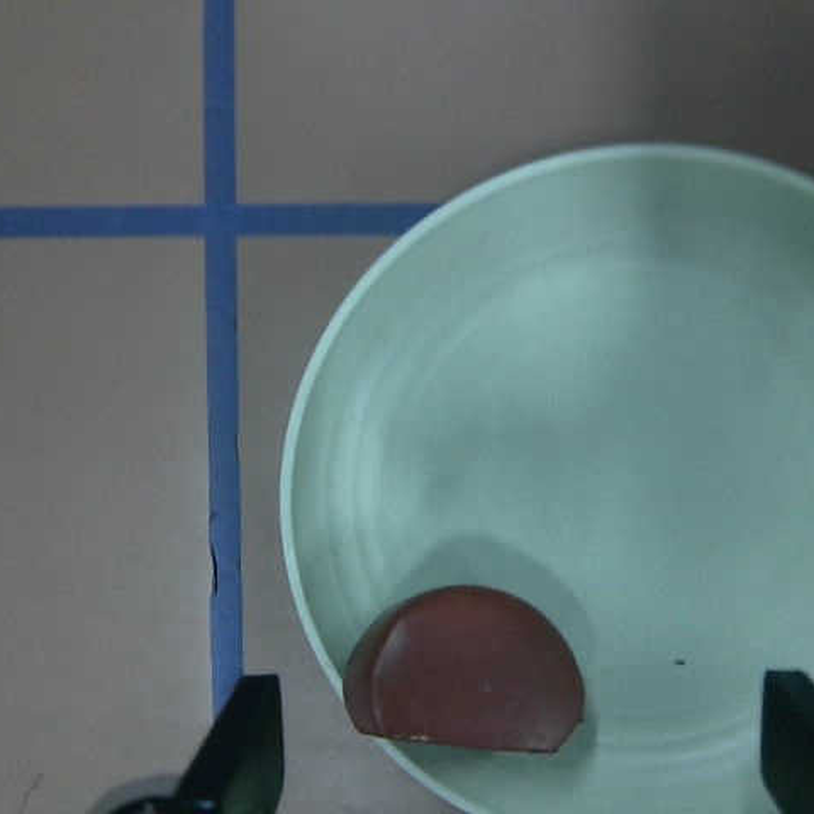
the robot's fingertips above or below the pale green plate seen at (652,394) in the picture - Below
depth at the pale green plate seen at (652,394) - 232 mm
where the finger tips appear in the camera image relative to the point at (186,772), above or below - Above
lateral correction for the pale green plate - Right
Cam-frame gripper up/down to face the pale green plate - Up
